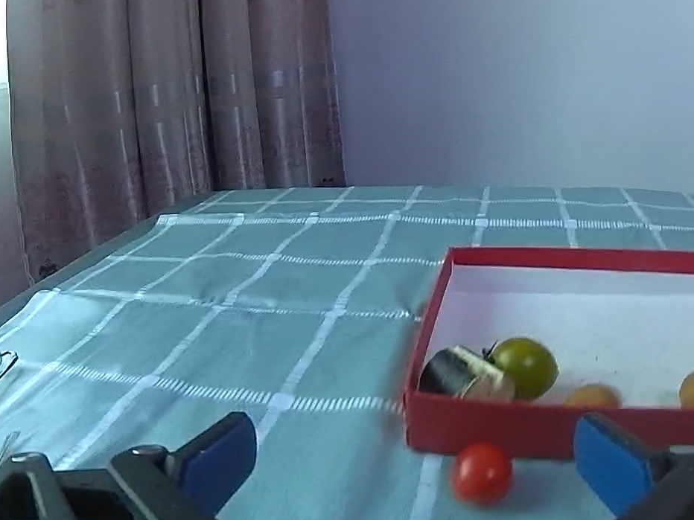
Where would the green fruit at 526,367 land, top or bottom, once the image is given a quarter-turn clockwise? Answer: bottom
Sharing only one half of the picture, right or left, which half would mostly leave out the green fruit at 526,367? Answer: left
If the picture loses rows of pixels from its bottom, does the green fruit at 526,367 outlast the cherry tomato at 482,473? Answer: yes
